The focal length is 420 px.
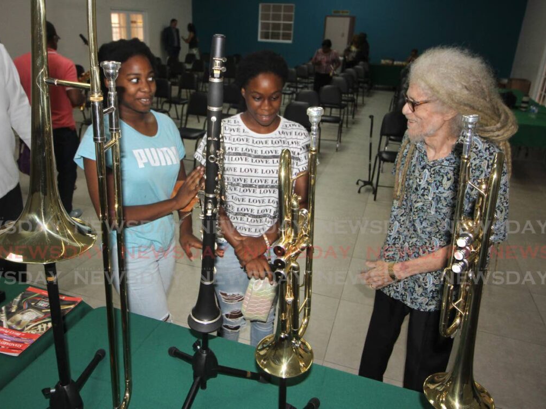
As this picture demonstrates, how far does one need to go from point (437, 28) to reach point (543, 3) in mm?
3567

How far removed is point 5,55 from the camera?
2.08 metres

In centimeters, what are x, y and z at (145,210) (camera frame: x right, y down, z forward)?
(-52, 3, 171)

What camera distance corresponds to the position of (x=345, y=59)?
12.9m

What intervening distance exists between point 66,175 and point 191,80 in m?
5.14

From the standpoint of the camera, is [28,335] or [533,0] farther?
[533,0]

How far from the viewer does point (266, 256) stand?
187 cm

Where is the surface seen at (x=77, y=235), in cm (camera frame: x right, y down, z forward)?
(-47, 7, 100)

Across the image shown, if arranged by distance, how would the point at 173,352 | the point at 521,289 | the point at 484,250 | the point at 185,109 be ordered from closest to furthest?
the point at 484,250, the point at 173,352, the point at 521,289, the point at 185,109

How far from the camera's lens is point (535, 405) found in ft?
7.92

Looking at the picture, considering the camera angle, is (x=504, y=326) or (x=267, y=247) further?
(x=504, y=326)

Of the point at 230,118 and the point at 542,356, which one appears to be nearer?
the point at 230,118

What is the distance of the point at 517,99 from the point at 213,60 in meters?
8.61

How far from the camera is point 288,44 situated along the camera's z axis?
15757 millimetres

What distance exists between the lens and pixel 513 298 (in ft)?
11.2

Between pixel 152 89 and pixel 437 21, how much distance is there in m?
14.7

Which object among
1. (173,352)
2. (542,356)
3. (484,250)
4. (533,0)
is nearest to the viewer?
(484,250)

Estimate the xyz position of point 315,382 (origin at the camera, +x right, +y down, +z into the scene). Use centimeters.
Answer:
(16, 65, 152)

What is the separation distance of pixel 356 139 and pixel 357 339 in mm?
5798

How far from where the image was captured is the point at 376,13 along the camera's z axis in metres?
14.4

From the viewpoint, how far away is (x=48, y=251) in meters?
0.94

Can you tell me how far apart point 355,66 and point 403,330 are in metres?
10.0

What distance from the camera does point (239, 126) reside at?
1812 mm
